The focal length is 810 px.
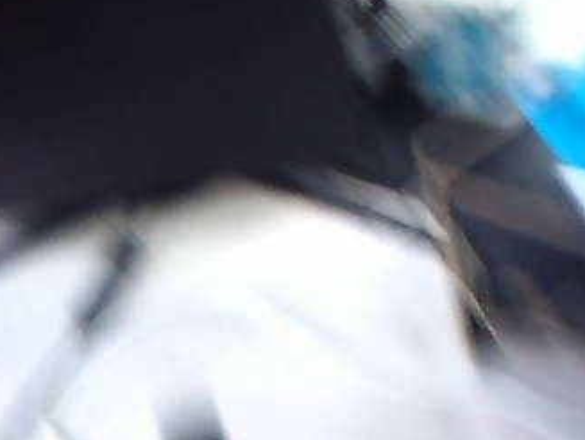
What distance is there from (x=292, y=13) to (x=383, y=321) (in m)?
0.170

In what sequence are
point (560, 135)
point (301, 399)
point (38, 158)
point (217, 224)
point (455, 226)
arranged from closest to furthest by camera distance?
point (560, 135) < point (455, 226) < point (301, 399) < point (38, 158) < point (217, 224)

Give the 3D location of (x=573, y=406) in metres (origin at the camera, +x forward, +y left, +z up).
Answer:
(0.352, -0.123, -0.082)

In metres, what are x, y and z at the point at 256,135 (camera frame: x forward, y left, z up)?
(0.483, 0.021, 0.050)

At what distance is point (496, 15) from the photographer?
53.2 centimetres

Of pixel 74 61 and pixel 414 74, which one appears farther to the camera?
pixel 414 74

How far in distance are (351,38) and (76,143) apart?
0.192 metres

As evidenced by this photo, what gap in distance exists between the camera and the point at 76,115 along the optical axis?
49.8 cm

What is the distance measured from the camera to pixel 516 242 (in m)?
0.307

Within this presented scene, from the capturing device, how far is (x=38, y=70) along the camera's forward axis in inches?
18.88

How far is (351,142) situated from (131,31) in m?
0.137

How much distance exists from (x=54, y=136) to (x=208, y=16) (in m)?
0.141

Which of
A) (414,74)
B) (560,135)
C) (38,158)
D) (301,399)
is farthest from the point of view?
(414,74)

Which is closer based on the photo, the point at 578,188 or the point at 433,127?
the point at 578,188

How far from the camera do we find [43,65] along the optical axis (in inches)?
18.74

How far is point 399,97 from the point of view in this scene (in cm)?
62.6

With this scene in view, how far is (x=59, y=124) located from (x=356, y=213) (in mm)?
194

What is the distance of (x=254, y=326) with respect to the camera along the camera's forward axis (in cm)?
46.4

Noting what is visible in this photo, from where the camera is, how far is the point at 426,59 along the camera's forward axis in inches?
23.68

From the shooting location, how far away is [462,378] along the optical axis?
15.17 inches

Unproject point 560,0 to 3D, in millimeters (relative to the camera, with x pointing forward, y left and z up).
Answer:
(497, -164, 134)

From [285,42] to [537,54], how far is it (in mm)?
145
